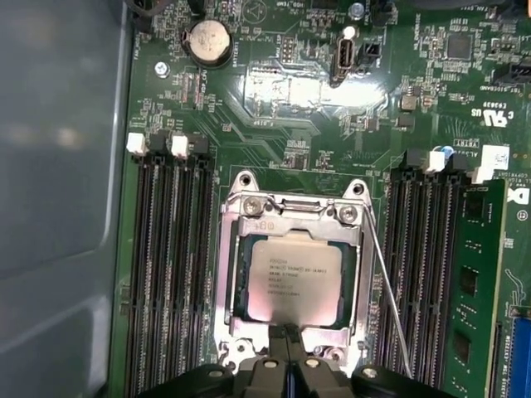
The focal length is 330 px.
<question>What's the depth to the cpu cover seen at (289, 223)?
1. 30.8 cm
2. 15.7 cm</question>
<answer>2</answer>
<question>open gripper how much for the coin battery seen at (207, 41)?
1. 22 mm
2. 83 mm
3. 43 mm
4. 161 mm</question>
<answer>1</answer>
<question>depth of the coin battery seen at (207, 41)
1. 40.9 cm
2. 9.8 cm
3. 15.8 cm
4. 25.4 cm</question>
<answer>3</answer>
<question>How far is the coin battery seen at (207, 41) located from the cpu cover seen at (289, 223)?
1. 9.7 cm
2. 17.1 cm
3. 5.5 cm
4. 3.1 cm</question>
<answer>1</answer>
